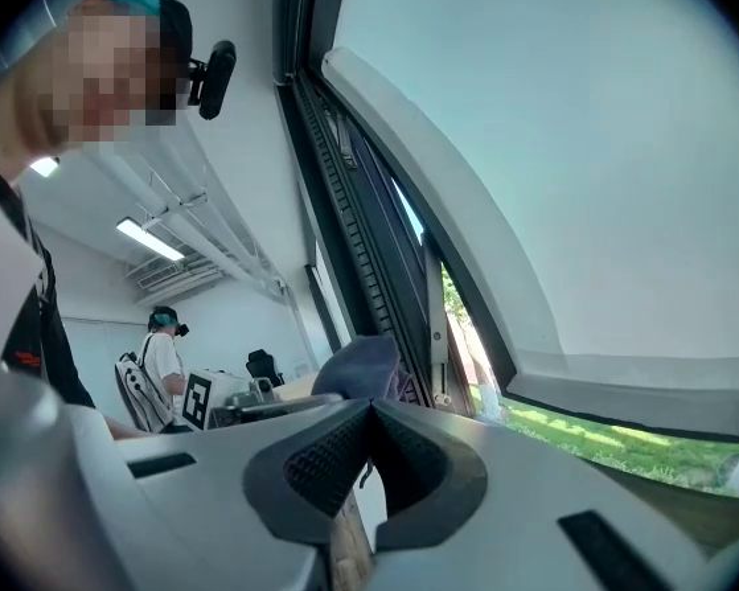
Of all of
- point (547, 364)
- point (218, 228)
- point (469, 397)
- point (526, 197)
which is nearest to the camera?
point (526, 197)

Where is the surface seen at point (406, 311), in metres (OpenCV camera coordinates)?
(0.050, 0.021, 0.266)

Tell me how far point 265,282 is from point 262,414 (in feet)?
9.440

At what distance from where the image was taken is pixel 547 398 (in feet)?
0.623

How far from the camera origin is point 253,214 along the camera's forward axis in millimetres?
872

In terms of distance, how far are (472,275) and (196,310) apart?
4239 millimetres

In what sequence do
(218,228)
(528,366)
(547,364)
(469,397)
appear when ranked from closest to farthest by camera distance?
1. (547,364)
2. (528,366)
3. (469,397)
4. (218,228)

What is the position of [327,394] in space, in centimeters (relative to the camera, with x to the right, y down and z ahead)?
(-3.9, 8.9, 16.6)

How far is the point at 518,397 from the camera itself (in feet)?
0.753

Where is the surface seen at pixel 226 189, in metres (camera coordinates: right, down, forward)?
(-0.556, -0.416, 0.643)

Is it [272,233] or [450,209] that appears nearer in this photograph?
[450,209]

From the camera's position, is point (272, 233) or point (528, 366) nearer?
point (528, 366)

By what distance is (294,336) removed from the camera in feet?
10.488

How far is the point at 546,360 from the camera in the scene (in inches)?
8.41

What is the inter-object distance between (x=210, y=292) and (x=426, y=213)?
4036 mm

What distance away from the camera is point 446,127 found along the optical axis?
0.212 metres

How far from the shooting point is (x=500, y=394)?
0.263 metres

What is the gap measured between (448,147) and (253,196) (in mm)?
841

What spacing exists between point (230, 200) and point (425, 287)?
0.883 meters

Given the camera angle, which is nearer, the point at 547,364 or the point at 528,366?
the point at 547,364

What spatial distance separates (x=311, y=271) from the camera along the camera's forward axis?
1.980m

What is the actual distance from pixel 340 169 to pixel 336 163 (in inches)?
0.53

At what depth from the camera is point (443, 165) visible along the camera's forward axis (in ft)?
0.812
